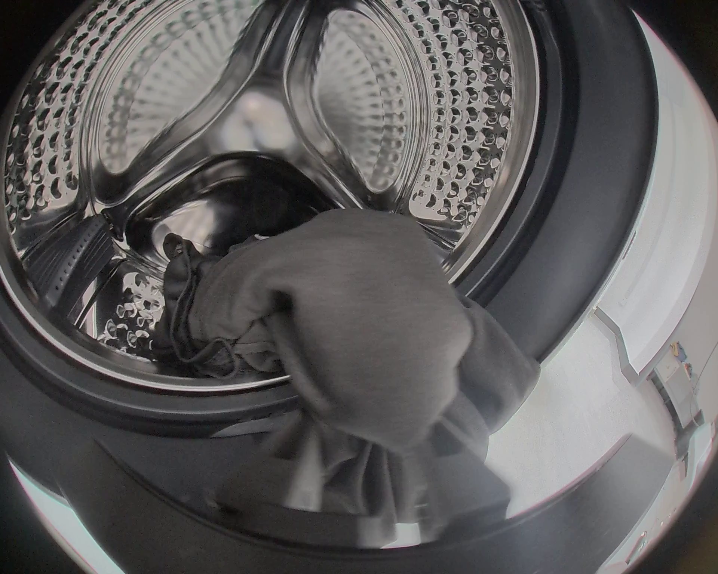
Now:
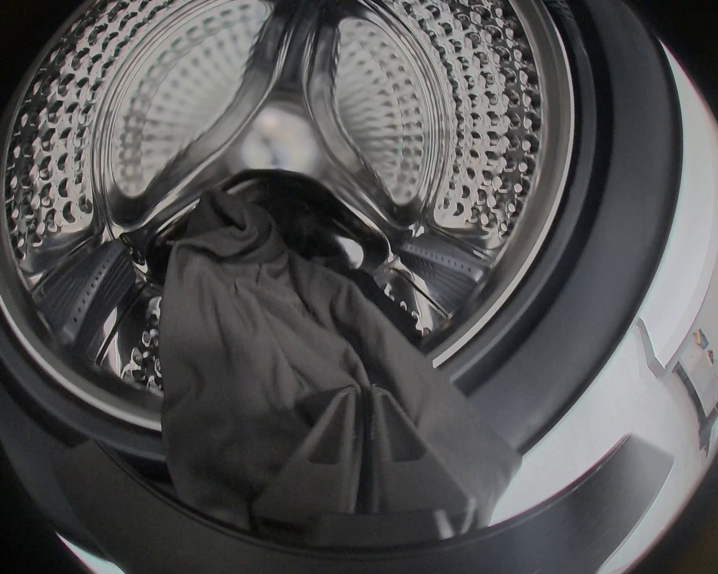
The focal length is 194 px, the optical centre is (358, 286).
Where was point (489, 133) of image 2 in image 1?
[467, 129]
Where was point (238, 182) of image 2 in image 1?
[218, 162]
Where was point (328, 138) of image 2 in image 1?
[306, 124]
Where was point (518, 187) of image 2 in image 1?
[489, 182]
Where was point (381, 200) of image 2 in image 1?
[357, 188]
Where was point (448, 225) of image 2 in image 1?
[421, 216]
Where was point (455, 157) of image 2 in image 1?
[433, 150]
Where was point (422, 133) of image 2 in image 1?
[404, 125]
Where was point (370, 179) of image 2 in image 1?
[347, 168]
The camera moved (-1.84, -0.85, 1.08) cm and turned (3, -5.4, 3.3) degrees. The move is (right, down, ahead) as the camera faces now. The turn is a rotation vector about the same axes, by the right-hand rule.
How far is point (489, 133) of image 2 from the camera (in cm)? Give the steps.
In image 1: (467, 129)
Lens distortion: too large to triangulate
Depth ≈ 18.3 cm
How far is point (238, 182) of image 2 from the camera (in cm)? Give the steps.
In image 1: (218, 162)
Lens distortion: too large to triangulate
Depth ≈ 17.3 cm
